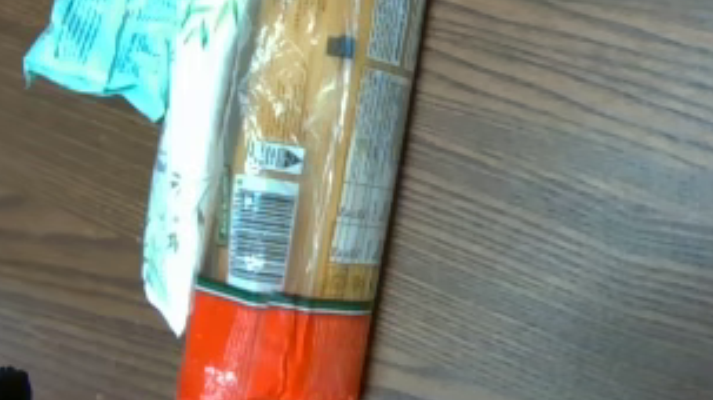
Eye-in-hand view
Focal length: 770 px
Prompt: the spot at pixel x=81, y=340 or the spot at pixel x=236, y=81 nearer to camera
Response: The spot at pixel x=236, y=81

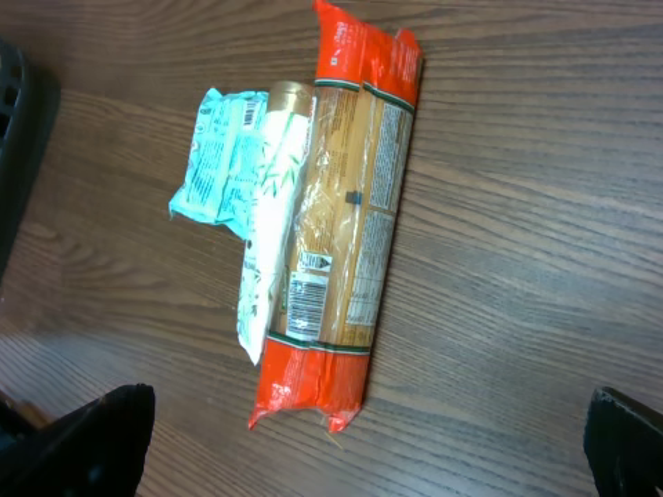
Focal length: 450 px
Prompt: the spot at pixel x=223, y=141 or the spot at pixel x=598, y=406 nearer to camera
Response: The spot at pixel x=598, y=406

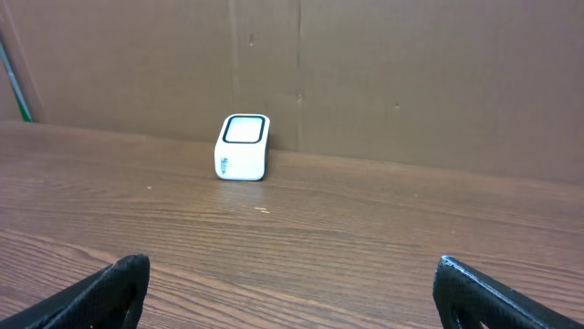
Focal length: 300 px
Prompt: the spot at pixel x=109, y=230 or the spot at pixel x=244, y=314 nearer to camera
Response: The spot at pixel x=244, y=314

